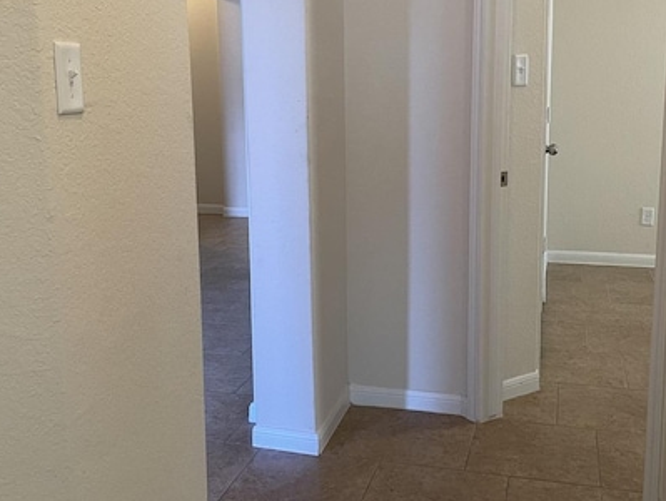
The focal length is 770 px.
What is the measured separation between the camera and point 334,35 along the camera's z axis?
2.74 metres

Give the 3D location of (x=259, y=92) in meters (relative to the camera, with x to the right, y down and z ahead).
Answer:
(-0.24, -0.52, 2.55)

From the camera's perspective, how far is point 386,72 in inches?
112

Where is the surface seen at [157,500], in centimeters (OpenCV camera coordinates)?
(-36, 52, 164)

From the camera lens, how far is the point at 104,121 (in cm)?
134

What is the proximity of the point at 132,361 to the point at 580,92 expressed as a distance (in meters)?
4.36

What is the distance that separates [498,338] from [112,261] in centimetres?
184

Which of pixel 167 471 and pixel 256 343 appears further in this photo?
pixel 256 343

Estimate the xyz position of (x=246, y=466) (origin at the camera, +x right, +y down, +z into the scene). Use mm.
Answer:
(-294, 731, 2672)

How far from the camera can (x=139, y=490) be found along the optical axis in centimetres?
156

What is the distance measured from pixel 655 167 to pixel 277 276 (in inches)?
135

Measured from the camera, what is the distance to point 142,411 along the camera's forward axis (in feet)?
5.11

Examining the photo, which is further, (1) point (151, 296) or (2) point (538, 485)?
(2) point (538, 485)

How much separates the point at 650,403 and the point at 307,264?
1132 millimetres

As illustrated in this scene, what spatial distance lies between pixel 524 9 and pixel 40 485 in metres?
2.41

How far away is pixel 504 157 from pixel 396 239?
51 cm

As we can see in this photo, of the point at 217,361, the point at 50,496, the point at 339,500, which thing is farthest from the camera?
the point at 217,361

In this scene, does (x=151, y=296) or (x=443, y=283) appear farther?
(x=443, y=283)

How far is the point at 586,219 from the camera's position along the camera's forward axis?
5.34 metres

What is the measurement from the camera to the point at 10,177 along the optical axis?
117 cm

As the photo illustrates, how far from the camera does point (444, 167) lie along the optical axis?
9.34ft

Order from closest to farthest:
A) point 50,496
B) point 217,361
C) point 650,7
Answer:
point 50,496, point 217,361, point 650,7

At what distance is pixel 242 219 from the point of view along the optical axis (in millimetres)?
7255
